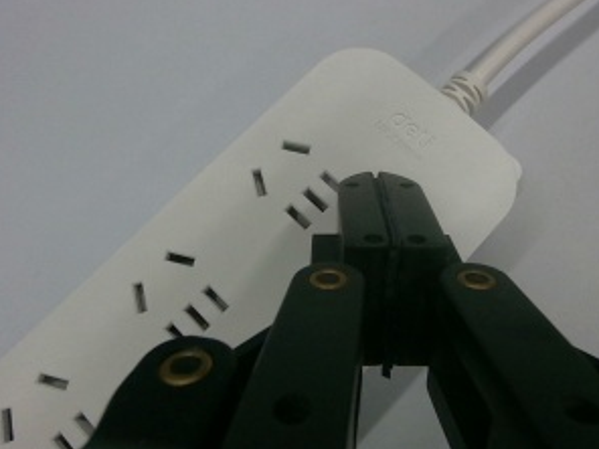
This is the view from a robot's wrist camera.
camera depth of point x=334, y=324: 0.065 meters
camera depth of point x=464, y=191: 0.113 meters
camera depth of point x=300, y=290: 0.073 meters
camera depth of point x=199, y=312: 0.113 meters
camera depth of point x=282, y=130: 0.124 meters
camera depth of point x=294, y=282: 0.075 meters
